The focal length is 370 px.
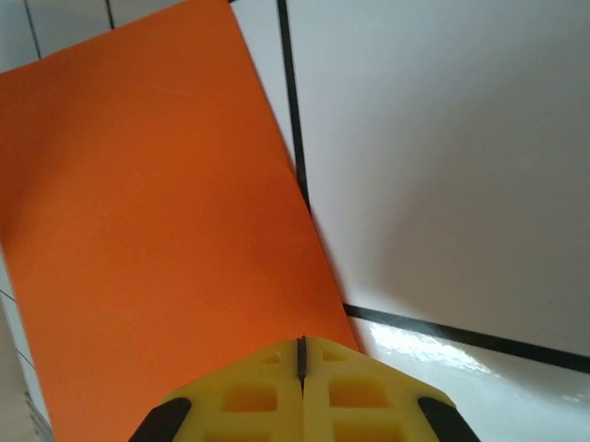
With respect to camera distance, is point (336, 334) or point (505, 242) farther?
point (336, 334)

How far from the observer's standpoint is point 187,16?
118mm

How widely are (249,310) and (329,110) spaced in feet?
0.21

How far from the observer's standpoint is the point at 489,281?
8.5 centimetres

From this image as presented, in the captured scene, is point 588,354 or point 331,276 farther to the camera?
point 331,276

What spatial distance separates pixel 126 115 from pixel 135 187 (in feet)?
0.08

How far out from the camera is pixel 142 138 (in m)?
0.12

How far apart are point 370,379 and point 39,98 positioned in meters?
0.13

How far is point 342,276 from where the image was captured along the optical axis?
0.11m

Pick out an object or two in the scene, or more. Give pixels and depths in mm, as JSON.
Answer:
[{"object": "orange paper", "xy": [157, 212], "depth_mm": 114}]

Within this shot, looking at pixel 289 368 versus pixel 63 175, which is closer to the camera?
pixel 289 368

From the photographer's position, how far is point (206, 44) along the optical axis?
117 millimetres

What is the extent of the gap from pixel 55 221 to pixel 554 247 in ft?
0.45

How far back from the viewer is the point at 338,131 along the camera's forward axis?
0.330 feet

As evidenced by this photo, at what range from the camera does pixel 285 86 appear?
0.11m

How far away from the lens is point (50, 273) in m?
0.12

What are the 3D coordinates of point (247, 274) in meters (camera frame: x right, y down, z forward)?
(-0.015, 0.016, 0.113)

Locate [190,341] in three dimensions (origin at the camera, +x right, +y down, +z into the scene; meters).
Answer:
(-0.032, 0.036, 0.113)
